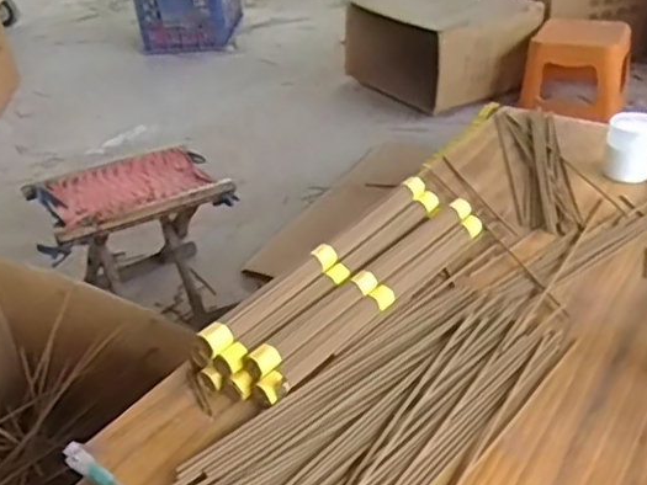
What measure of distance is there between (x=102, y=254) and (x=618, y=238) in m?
0.901

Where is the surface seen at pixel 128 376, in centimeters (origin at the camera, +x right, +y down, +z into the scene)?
(-21.2, 14.6, 80.2)

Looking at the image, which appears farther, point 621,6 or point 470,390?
point 621,6

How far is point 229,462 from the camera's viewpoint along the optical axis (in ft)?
1.775

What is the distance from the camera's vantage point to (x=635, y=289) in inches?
26.99

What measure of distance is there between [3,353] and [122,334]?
22.0 cm

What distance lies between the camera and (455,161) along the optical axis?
0.919 metres

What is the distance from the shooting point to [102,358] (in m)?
0.787

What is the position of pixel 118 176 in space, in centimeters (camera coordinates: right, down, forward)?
(-37.1, -11.9, 134.8)

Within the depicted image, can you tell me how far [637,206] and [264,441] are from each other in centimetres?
49.8

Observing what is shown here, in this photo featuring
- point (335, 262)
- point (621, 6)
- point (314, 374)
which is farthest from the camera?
point (621, 6)

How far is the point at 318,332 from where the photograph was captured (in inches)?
24.95

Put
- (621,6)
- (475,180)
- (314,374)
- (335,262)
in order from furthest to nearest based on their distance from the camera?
(621,6), (475,180), (335,262), (314,374)

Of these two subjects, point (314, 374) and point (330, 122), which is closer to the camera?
point (314, 374)

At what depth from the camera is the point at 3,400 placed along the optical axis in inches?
36.87

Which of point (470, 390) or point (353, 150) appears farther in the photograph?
point (353, 150)

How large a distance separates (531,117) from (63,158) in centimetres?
138.8

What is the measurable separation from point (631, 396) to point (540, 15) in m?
1.663

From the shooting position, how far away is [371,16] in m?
2.098

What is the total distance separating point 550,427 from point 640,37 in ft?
6.836

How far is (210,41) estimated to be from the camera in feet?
8.548

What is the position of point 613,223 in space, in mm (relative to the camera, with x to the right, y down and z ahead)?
(309, -20, 775)

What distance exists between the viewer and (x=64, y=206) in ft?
4.278
